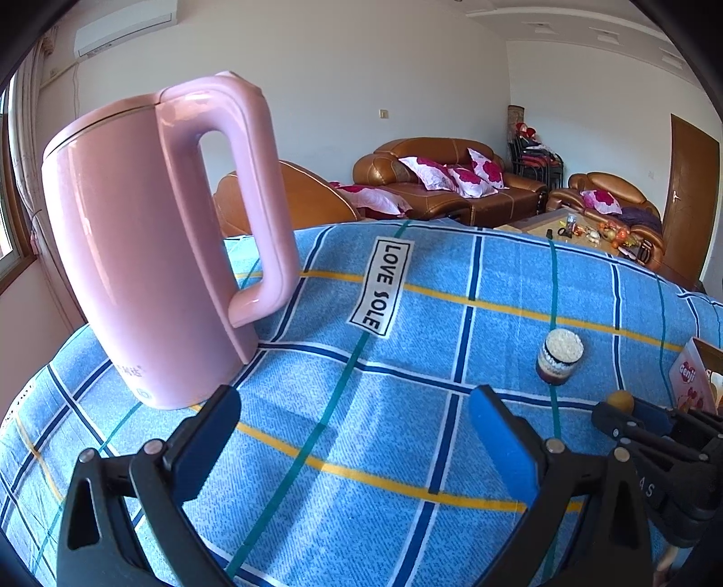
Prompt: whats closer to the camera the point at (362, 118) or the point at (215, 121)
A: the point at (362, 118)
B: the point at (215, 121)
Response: B

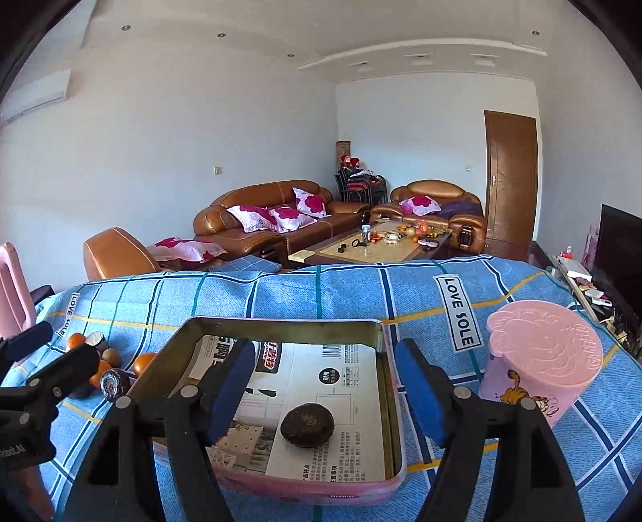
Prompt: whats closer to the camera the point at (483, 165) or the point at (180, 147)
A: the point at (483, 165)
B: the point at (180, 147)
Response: B

